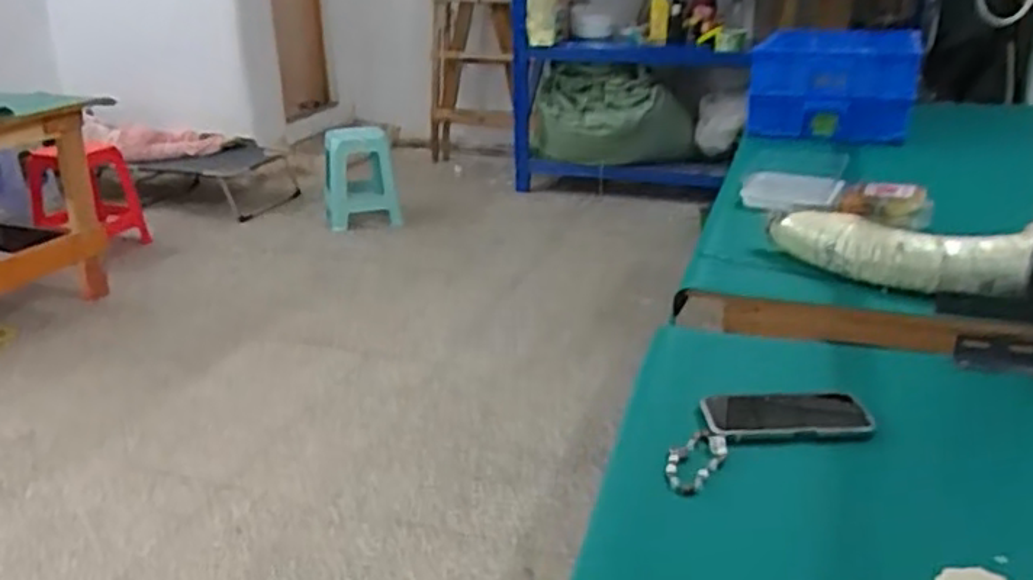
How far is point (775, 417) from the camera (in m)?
0.899
